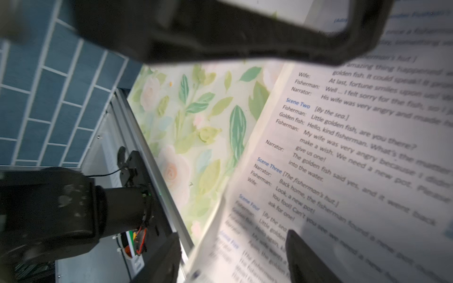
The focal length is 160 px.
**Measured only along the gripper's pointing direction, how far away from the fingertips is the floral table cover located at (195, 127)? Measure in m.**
0.148 m

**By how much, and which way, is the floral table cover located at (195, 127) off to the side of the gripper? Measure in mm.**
left: 45 mm

